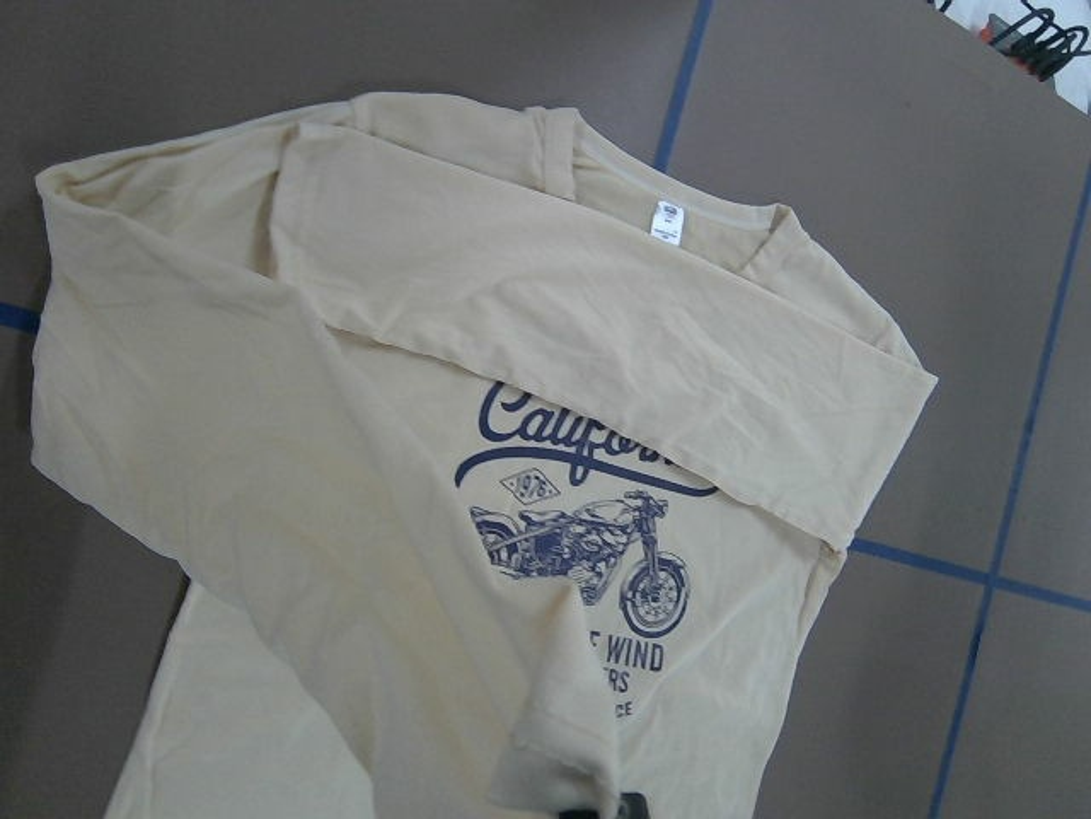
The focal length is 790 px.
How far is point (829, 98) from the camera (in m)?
0.548
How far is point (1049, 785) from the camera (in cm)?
69.5
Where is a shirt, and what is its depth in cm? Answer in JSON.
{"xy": [343, 514], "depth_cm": 27.3}
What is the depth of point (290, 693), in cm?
41.6
